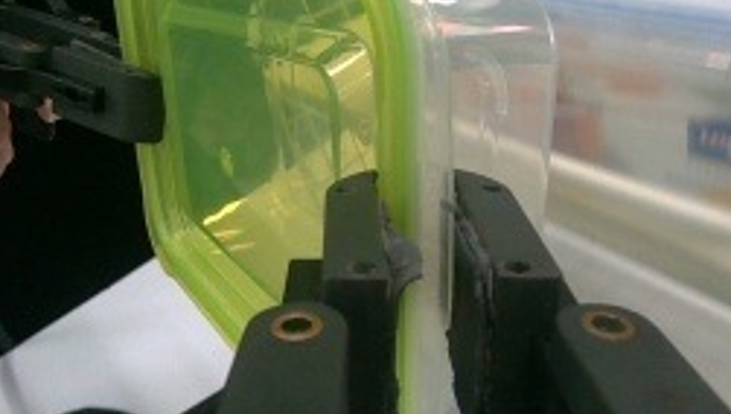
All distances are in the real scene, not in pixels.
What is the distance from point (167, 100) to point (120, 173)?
1.052 meters

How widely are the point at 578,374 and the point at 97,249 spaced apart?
1284mm

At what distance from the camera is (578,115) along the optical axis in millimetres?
207

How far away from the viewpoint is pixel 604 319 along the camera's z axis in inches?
2.81

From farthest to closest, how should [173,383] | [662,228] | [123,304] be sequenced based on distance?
[123,304] > [173,383] > [662,228]

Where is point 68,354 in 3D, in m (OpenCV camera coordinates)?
(-0.254, 0.125, 0.539)

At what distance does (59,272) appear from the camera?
1.202 meters

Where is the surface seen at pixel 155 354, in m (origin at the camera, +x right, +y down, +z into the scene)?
(-0.169, 0.118, 0.510)

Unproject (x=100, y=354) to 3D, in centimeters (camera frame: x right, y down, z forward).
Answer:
(-22.1, 12.2, 52.8)

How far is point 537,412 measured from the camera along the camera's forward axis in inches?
3.06

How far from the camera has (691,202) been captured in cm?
19.3

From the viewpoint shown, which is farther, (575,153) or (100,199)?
(100,199)

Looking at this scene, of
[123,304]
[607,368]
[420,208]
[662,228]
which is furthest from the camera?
[123,304]

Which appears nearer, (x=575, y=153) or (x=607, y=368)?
(x=607, y=368)

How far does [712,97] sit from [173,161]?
0.553 ft

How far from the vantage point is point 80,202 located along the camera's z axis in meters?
1.161

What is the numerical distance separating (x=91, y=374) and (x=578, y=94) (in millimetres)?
457

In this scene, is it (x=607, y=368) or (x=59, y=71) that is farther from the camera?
(x=59, y=71)

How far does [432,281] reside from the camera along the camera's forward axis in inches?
3.71

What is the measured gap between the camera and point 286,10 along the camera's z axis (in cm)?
15.1

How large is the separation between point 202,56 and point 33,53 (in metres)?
0.062

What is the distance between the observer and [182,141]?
0.216 metres

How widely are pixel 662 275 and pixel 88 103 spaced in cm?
19.2
